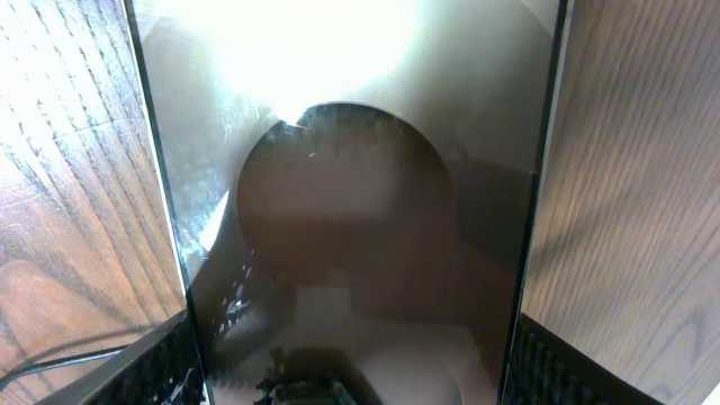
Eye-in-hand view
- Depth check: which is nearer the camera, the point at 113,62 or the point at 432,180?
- the point at 432,180
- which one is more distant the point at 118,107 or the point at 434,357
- the point at 118,107
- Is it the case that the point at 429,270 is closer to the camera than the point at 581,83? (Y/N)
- Y
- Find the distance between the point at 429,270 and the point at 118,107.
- 14.4 cm
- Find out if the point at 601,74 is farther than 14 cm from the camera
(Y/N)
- Y
